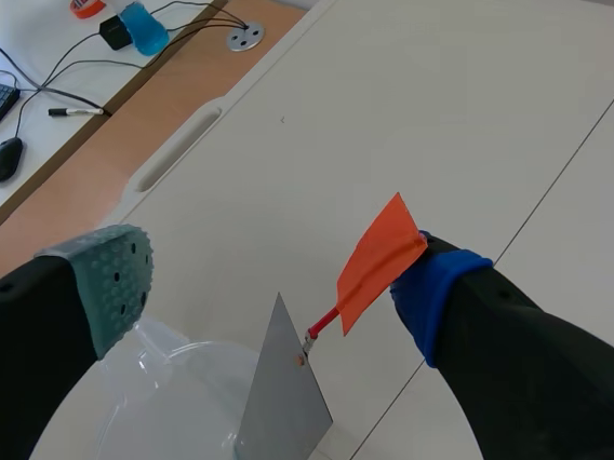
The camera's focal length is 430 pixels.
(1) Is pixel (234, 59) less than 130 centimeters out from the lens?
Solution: yes
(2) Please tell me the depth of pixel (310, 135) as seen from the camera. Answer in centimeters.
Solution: The z-distance from the camera to pixel (310, 135) is 34.1 centimeters.
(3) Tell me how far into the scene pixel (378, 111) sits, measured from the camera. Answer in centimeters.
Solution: The estimated depth of pixel (378, 111) from the camera is 33.3 centimeters.
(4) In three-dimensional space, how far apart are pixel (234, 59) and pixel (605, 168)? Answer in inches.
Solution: The segment joining pixel (234, 59) and pixel (605, 168) has a length of 26.4 inches.
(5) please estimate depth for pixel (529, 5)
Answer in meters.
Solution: Relative to the camera, pixel (529, 5) sits at a depth of 0.338 meters.
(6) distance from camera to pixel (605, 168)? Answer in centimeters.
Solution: The camera is separated from pixel (605, 168) by 26.0 centimeters.
